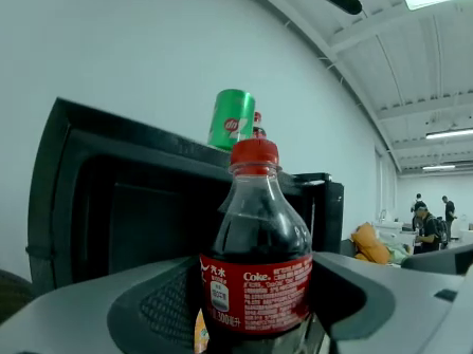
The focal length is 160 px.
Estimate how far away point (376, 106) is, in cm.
230.7
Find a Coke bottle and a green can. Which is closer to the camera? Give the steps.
Coke bottle: pixel (255, 269), depth: about 5.9 cm
Green can: pixel (234, 106), depth: about 21.1 cm
Depths: 5.9 < 21.1
Answer: Coke bottle
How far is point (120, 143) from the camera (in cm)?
9.9
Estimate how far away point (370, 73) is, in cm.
168.7
